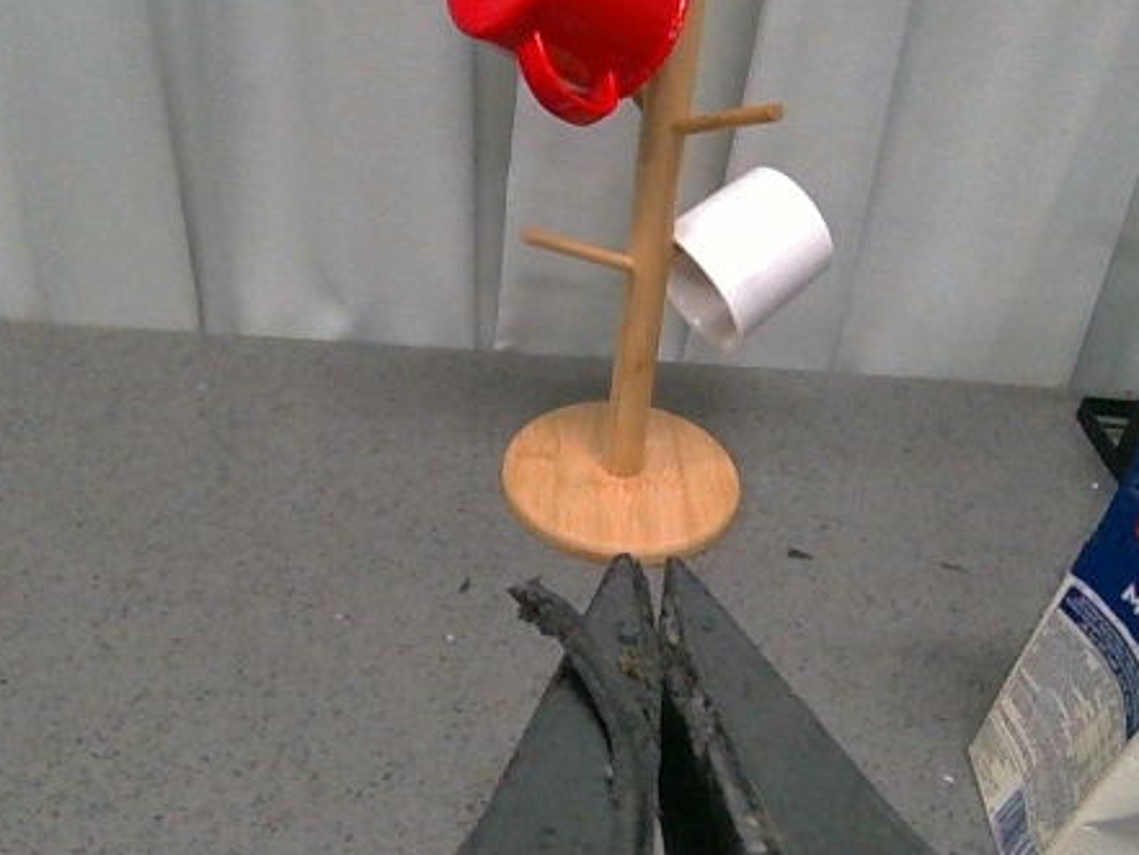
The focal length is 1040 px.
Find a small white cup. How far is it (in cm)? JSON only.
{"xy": [755, 244], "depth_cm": 49.1}
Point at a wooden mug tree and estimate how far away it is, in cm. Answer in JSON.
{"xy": [610, 476], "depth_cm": 56.7}
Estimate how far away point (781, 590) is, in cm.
51.7
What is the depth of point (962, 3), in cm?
57.3
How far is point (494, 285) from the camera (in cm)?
67.5
